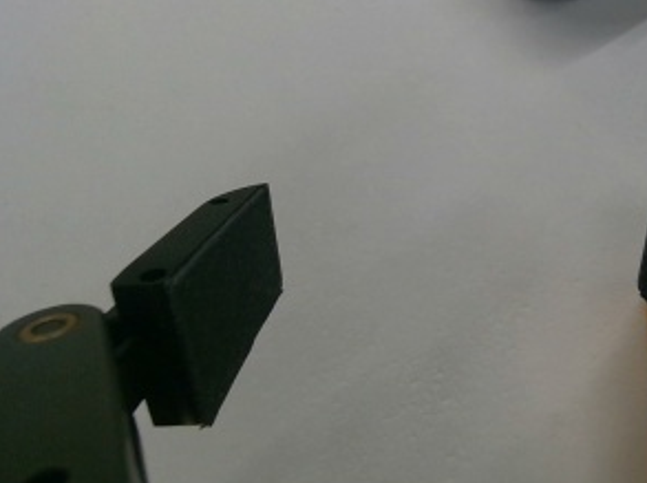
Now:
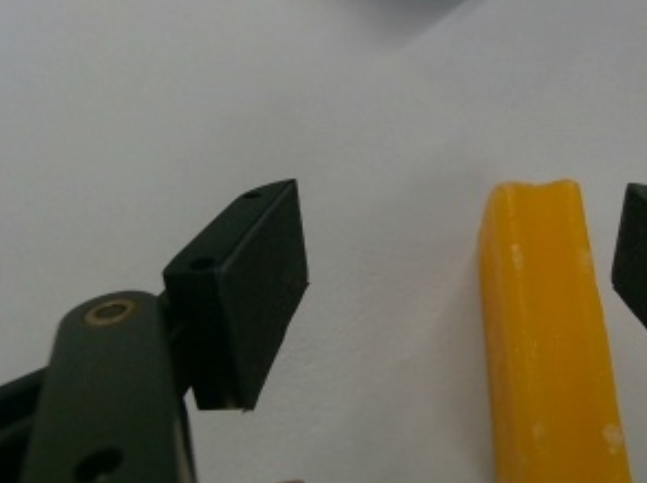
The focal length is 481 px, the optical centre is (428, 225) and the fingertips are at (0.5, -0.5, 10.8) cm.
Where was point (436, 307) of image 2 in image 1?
[597, 354]
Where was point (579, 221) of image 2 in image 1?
out of view
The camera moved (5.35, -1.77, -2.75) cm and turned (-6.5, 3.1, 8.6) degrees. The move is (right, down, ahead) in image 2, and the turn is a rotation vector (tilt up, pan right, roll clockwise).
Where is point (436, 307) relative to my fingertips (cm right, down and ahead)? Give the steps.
Same point in image 1: (597, 354)
Lens distortion: small
Without the rotation = (597, 354) rotated by (6.5, -3.1, -8.6) degrees = (578, 272)
Disparity in x = 578 - 436 = 142 px
Pixels from centre = 578 - 428 = 150 px
Depth = (focal length * move right - pixels from centre * move ahead) / disparity = (481 * 5.35 - 150 * (-2.75)) / 142 = (2573.35 - (-412.5)) / 142 = 2985.85 / 142 = 21.0 cm
Right of the camera = (x - centre x) * depth / focal length = (436 - 428) * 21.0 / 481 = 0.3 cm
Down from the camera = (y - centre y) * depth / focal length = (307 - 225) * 21.0 / 481 = 3.6 cm
From the fingertips = (right, down, depth) - fingertips = (0.3, 3.6, 21.0) - (0.5, -0.5, 10.8) = (-0.2, 4.1, 10.2) cm
If I closed now, would that point be between the fingertips? no
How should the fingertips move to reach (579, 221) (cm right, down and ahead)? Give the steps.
Same point in image 1: out of view, so can't triangulate
Depth ~ 15.3 cm
Right of the camera = (x - centre x) * depth / focal length = (579 - 428) * 15.3 / 481 = 4.8 cm
Down from the camera = (y - centre y) * depth / focal length = (221 - 225) * 15.3 / 481 = -0.1 cm
From the fingertips = (right, down, depth) - fingertips = (4.8, -0.1, 15.3) - (0.5, -0.5, 10.8) = (4.3, 0.4, 4.5) cm
If I closed now, would that point be between the fingertips? no
